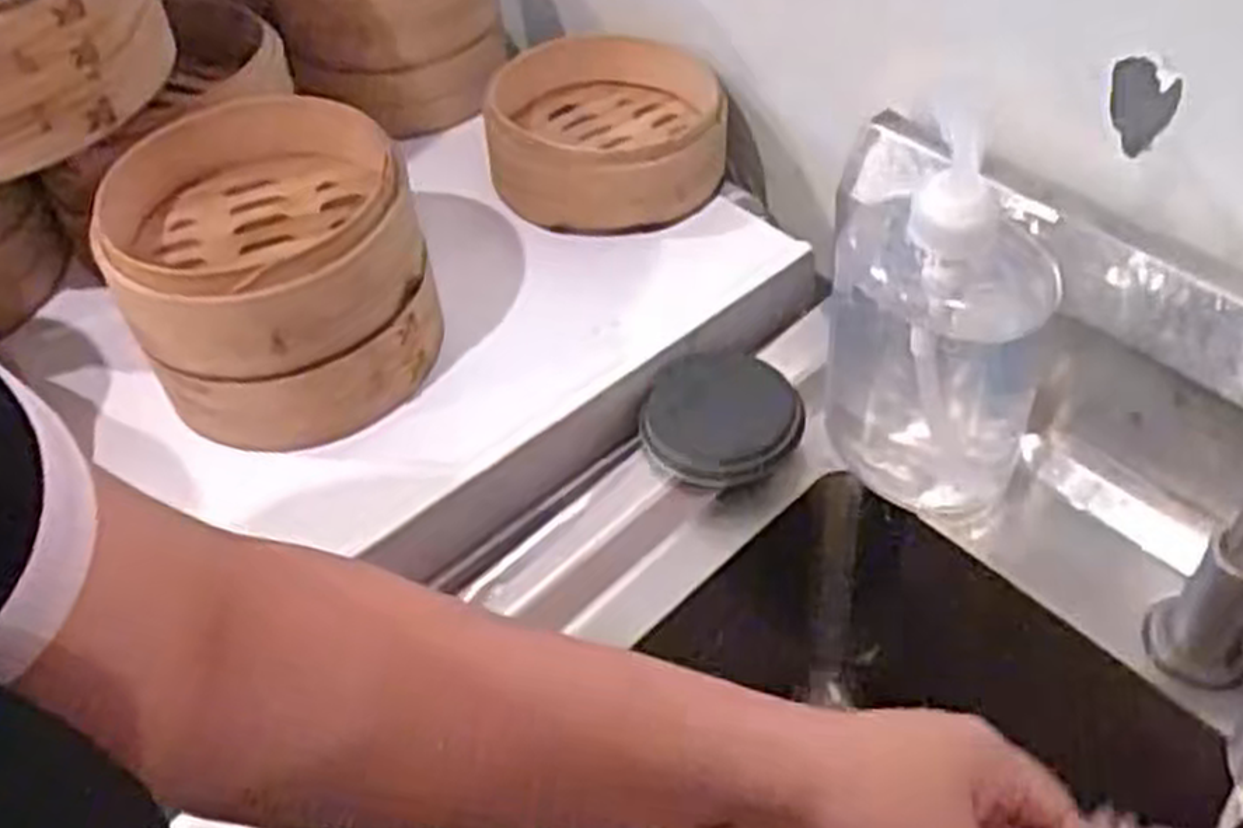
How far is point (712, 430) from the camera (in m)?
0.56
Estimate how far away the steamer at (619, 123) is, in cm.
67.9
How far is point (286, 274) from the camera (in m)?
0.50
